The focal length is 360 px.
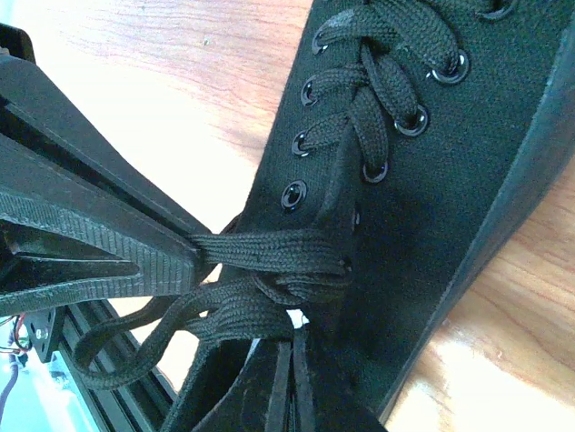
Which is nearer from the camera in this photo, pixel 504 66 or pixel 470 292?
pixel 504 66

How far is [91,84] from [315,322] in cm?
32.4

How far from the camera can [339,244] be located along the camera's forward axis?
8.9 cm

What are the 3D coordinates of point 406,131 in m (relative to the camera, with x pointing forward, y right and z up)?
(0.095, 0.032, 0.023)

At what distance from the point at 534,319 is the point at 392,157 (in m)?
0.068

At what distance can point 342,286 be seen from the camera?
0.290 feet

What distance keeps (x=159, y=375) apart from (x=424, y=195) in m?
0.233

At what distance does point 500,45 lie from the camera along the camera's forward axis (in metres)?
0.085

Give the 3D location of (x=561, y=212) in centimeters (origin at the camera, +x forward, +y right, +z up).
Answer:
(10.5, 8.2, 0.1)

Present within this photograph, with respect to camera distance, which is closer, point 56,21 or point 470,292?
point 470,292

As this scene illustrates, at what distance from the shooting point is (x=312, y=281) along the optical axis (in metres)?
0.084

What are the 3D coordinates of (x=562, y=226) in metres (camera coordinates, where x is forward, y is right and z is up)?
(0.105, 0.082, -0.003)

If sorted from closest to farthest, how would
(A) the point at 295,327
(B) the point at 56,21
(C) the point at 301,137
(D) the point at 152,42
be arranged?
(A) the point at 295,327, (C) the point at 301,137, (D) the point at 152,42, (B) the point at 56,21

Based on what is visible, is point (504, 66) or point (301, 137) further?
point (301, 137)

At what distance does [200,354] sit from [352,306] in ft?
0.154

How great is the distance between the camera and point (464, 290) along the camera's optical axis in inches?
4.19

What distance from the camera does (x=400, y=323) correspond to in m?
0.102

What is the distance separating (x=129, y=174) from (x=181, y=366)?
16.1 cm

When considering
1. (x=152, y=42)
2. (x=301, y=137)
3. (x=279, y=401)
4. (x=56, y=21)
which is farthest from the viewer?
(x=56, y=21)

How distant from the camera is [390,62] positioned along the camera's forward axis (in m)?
0.092

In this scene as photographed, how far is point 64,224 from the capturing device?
85 mm

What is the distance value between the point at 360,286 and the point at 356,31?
0.071m

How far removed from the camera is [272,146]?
11.7 cm
